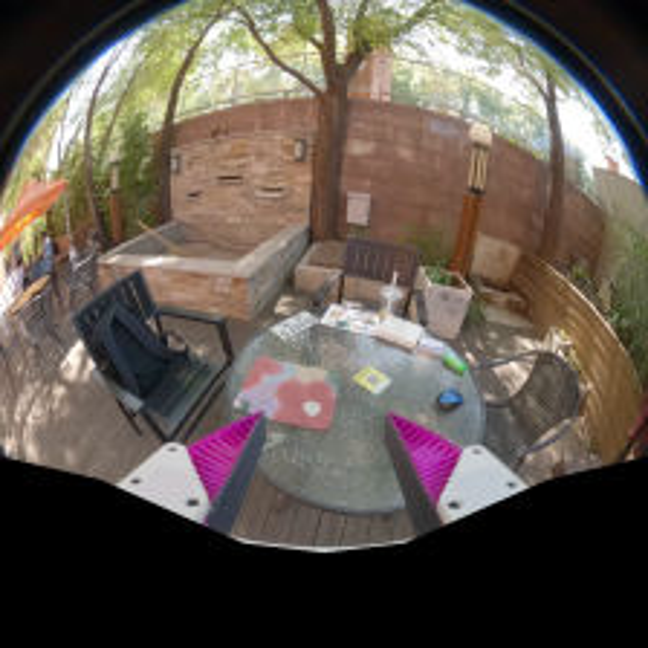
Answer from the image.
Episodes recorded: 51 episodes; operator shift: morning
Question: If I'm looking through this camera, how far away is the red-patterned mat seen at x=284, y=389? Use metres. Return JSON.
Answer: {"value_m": 0.67}

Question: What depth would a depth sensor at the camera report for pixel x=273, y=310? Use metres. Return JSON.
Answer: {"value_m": 2.30}

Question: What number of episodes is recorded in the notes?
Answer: 51 episodes

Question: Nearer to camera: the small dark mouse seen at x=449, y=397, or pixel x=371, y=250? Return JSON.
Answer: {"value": "small dark mouse seen at x=449, y=397"}

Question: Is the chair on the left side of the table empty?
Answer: No, a dark backpack is resting on it.

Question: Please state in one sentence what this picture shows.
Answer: The picture shows a wide-angle view of an outdoor patio, with a two-fingered gripper in front of a glass table that holds several small items.

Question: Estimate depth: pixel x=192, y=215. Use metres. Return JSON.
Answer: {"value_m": 3.54}

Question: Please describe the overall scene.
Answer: The scene is an outdoor seating area with a wooden deck, trees and a tall masonry wall in the background. A round glass table surrounded by chairs holds a floral mat, papers, a clear cup and a few small objects. Two gripper fingers with magenta inner parts extend into view from the bottom.

